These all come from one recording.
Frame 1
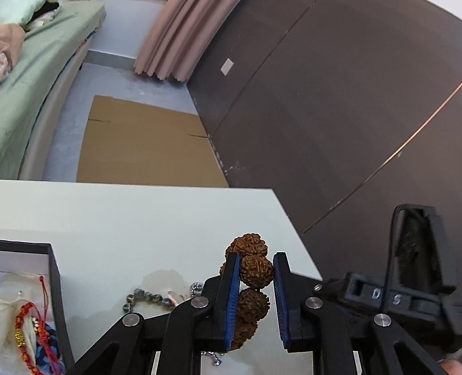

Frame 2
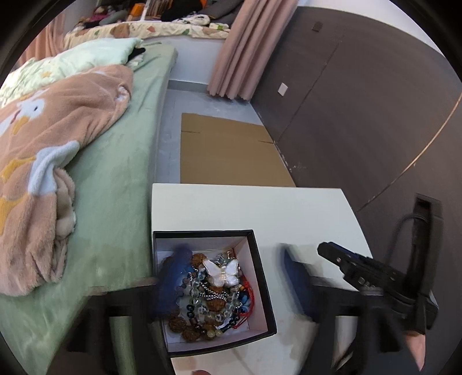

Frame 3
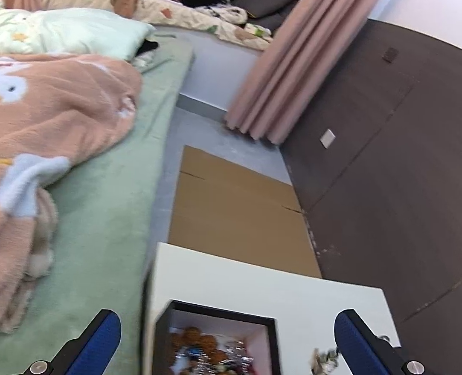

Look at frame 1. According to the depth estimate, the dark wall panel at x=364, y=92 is 58.4 centimeters from the camera.
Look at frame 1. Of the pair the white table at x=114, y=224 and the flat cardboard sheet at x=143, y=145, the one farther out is the flat cardboard sheet.
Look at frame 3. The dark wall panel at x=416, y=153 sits 81.3 centimeters from the camera.
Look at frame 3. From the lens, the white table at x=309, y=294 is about 34.9 centimeters away.
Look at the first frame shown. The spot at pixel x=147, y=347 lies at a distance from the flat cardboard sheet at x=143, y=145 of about 100.7 centimeters.
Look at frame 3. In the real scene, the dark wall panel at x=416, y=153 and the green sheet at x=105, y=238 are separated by 102.4 centimeters, point to point.
